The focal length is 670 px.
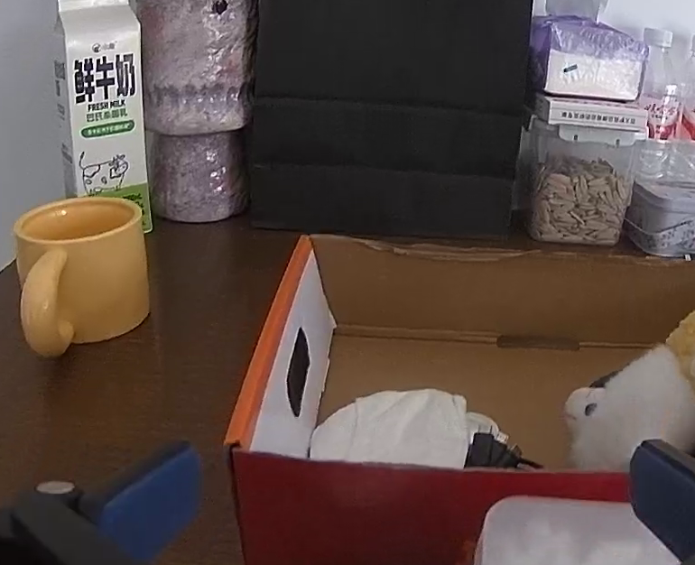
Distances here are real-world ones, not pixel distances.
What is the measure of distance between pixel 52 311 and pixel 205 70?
1.011ft

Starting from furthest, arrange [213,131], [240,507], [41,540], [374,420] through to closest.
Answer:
[213,131], [374,420], [240,507], [41,540]

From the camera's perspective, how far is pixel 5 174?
2.522 ft

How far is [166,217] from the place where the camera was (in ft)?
2.228

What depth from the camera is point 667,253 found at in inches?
24.74

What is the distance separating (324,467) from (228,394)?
0.576 feet

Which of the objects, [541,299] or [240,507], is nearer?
[240,507]

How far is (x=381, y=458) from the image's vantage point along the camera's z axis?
321 mm

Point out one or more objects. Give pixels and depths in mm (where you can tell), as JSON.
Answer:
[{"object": "seed jar", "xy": [579, 182], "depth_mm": 624}, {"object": "yellow mug", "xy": [83, 273], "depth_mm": 418}, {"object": "clear plastic container", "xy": [557, 563]}, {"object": "black paper bag", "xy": [393, 75], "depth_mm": 604}, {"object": "milk carton", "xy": [100, 101], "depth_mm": 567}]

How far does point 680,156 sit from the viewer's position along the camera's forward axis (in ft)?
2.198

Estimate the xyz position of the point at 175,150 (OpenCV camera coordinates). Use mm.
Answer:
(-172, -130, 647)

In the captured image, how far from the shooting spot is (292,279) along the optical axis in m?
0.379

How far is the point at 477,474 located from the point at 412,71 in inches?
17.99

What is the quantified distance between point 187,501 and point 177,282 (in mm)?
425

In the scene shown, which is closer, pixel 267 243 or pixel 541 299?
pixel 541 299

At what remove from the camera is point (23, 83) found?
72.2cm

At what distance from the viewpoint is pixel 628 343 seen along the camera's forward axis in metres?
0.451

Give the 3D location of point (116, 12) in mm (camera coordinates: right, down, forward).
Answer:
(-216, -245, 560)
